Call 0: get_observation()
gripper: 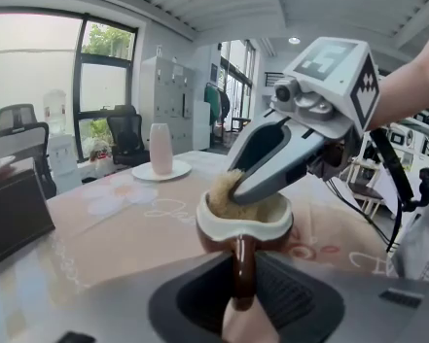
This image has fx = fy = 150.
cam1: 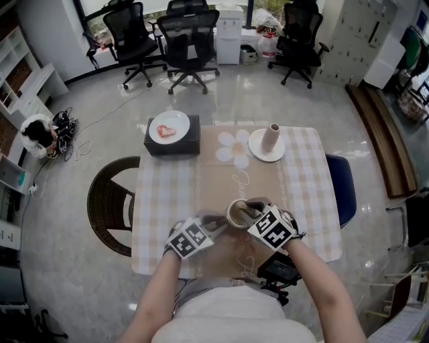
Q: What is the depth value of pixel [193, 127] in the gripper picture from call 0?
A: about 285.3 centimetres
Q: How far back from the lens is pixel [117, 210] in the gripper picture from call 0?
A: about 23.2 centimetres
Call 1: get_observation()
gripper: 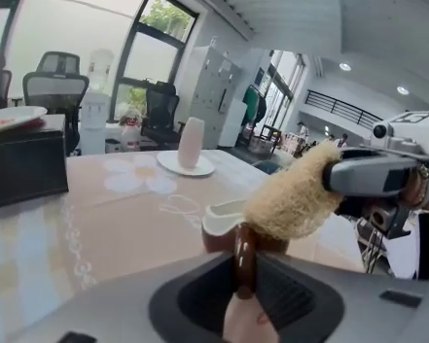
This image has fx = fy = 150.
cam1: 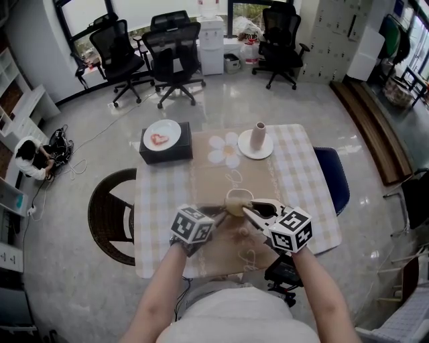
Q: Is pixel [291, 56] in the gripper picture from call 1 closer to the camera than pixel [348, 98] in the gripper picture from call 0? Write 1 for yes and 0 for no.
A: 0
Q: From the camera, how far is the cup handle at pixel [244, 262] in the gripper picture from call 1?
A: about 9.3 centimetres
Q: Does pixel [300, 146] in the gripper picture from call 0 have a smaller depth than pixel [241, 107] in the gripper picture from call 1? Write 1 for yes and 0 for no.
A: 1
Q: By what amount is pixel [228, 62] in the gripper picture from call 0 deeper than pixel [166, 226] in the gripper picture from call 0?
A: about 364.9 centimetres
